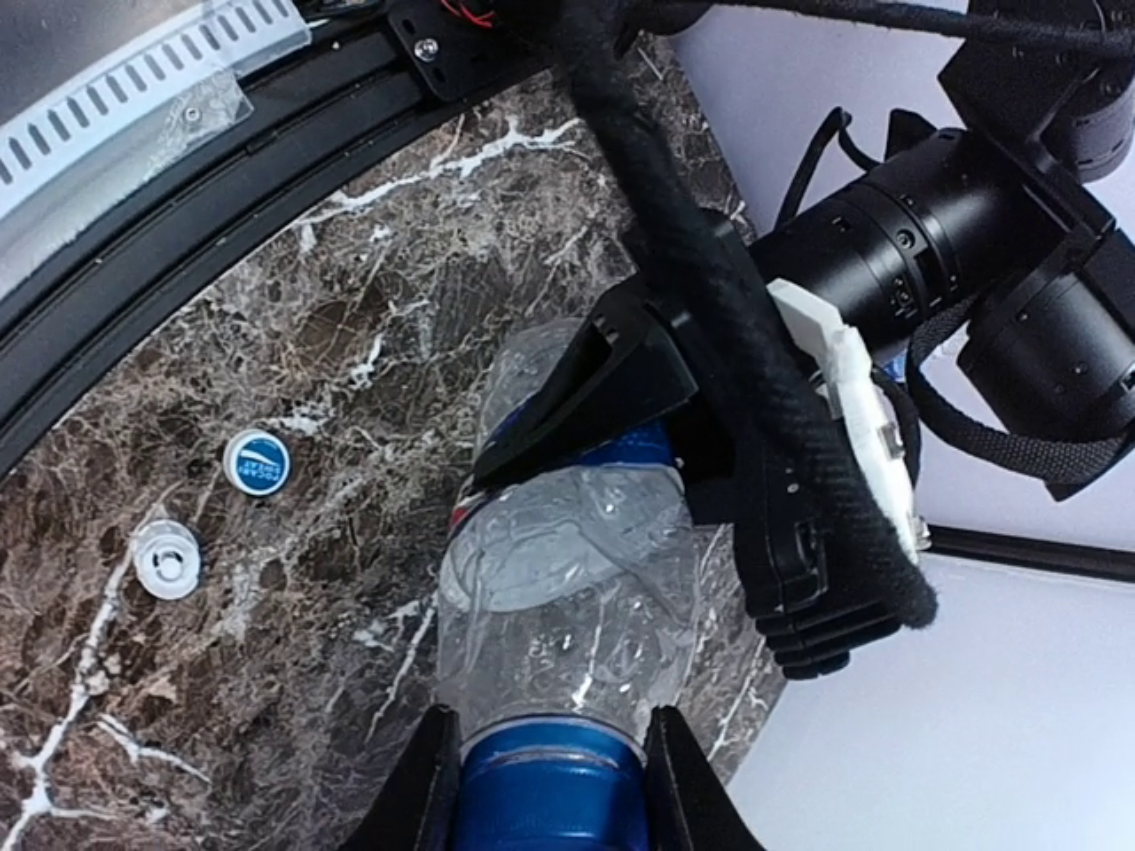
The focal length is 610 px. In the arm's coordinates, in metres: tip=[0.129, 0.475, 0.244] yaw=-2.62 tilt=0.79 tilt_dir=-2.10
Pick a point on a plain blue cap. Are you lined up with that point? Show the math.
Plain blue cap: pixel (540, 780)
Spot straight below the gripper: (553, 734)
Error right in the picture: about -0.011 m
Error up in the picture: about 0.002 m
Picture right, in the arm's axes = (cos(yaw), sin(yaw)) = (cos(-2.62), sin(-2.62)) = (-0.867, -0.498)
Picture up, in the arm's axes = (-sin(yaw), cos(yaw)) = (0.498, -0.867)
Move = error right * picture right + error up * picture up = -0.011 * (-0.867, -0.498) + 0.002 * (0.498, -0.867) = (0.011, 0.004) m
New position = tip + move = (0.129, 0.475) + (0.011, 0.004) = (0.140, 0.479) m
Distance to move = sqrt(0.011^2 + 0.004^2) = 0.012 m
Lined up (within 0.02 m)? 0.012 < 0.02, so yes
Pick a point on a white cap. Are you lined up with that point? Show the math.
White cap: pixel (164, 559)
Spot straight below the gripper: (553, 734)
Error right in the picture: about -0.043 m
Error up in the picture: about -0.015 m (as if seen from straight overhead; perspective puts the point's pixel above the landing spot)
Picture right, in the arm's axes = (cos(yaw), sin(yaw)) = (cos(-2.62), sin(-2.62)) = (-0.867, -0.498)
Picture up, in the arm's axes = (-sin(yaw), cos(yaw)) = (0.498, -0.867)
Move = error right * picture right + error up * picture up = -0.043 * (-0.867, -0.498) + (-0.015) * (0.498, -0.867) = (0.030, 0.034) m
New position = tip + move = (0.129, 0.475) + (0.030, 0.034) = (0.159, 0.509) m
Distance to move = sqrt(0.030^2 + 0.034^2) = 0.045 m
Lined up (within 0.02 m)? 0.045 >= 0.02, so no
